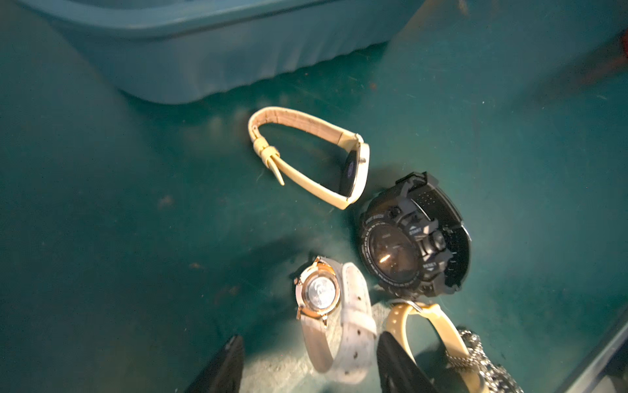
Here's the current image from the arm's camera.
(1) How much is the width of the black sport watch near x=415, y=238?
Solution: That'd be about 62 millimeters.
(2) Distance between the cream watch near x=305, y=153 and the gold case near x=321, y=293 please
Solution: approx 86 millimeters
